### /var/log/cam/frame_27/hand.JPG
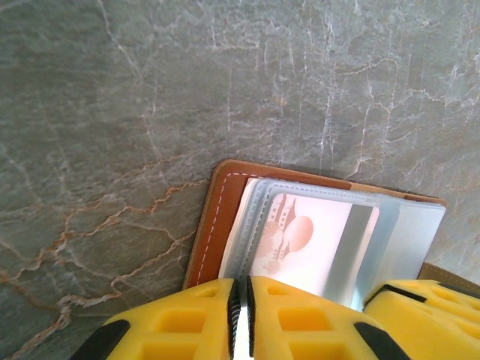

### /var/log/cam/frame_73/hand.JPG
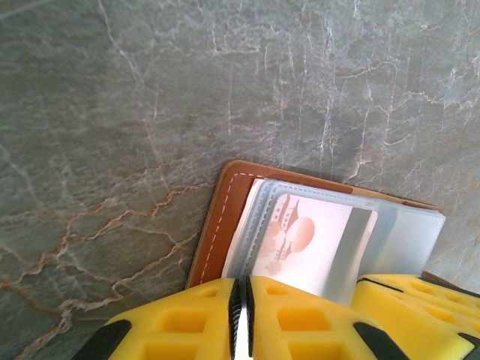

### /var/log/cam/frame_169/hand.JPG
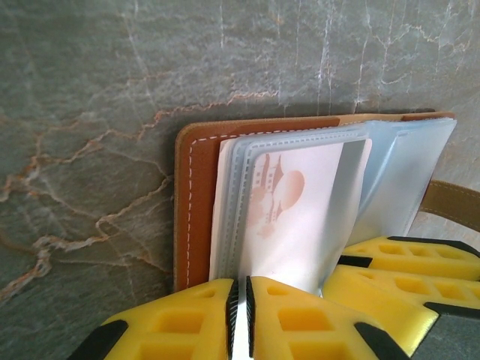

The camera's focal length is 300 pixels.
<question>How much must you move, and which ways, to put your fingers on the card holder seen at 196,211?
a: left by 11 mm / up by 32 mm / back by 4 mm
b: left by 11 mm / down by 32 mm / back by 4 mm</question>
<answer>a</answer>
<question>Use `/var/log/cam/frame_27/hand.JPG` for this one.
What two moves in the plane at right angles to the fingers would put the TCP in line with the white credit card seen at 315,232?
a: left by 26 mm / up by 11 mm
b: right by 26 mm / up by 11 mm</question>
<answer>b</answer>
